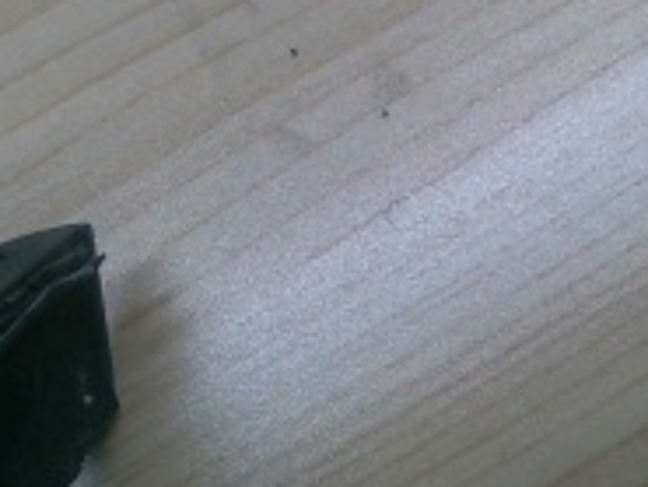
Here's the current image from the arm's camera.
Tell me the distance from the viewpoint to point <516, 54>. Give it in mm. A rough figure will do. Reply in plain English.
Somewhere near 107 mm.
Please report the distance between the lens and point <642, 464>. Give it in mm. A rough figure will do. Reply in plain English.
93 mm or so.
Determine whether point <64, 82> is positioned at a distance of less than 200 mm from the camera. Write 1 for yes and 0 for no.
1
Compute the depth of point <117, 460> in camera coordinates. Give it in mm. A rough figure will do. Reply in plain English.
Maybe 100 mm.
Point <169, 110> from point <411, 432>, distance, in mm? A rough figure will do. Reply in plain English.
roughly 56 mm
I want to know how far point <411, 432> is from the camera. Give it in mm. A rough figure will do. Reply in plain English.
Depth: 97 mm.
